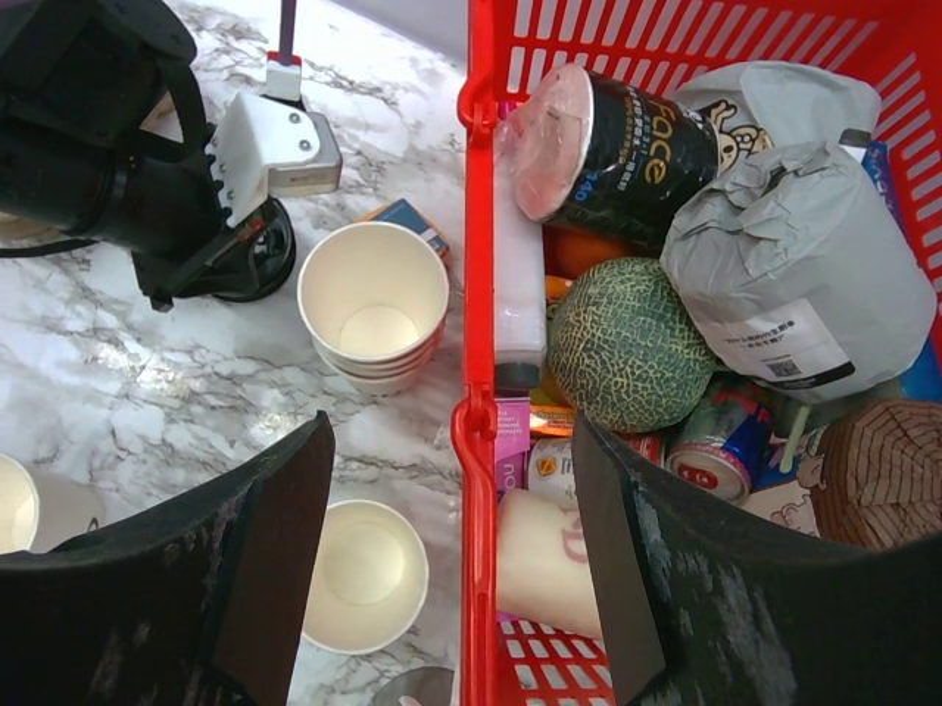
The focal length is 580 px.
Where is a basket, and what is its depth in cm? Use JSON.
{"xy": [652, 44], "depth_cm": 40.8}
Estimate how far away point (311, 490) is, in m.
0.128
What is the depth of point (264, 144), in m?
0.300
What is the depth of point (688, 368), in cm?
35.6
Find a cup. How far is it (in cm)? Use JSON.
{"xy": [368, 594], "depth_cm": 38.9}
